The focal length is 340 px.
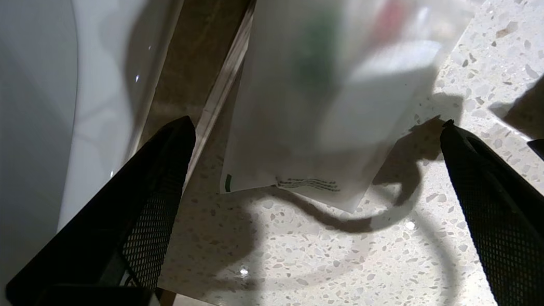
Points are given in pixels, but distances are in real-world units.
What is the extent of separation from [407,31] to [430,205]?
0.265 ft

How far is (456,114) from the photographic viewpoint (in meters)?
0.126

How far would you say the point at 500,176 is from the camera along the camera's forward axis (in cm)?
9.4

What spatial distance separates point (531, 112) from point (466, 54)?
0.037 m

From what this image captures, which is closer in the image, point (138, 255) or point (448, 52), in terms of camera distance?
point (138, 255)

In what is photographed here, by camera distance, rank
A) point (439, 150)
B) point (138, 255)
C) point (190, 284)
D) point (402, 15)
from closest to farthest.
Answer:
point (138, 255) → point (402, 15) → point (439, 150) → point (190, 284)

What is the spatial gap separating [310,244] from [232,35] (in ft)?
0.342

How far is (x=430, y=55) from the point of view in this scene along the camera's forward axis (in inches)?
4.47

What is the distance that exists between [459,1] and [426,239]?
0.356 ft

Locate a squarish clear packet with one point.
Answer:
[342, 88]

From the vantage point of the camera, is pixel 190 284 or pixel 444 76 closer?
pixel 444 76

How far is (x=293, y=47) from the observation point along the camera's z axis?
0.106 m

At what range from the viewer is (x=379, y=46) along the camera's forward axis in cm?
10.8

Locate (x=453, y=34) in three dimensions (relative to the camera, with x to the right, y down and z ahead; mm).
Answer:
(61, -40, 110)

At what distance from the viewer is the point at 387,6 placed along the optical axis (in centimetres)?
10.4

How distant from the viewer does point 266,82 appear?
4.41 inches

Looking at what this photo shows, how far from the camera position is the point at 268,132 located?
0.121 m

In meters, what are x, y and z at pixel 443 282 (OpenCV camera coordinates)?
(0.093, 0.070, 0.177)
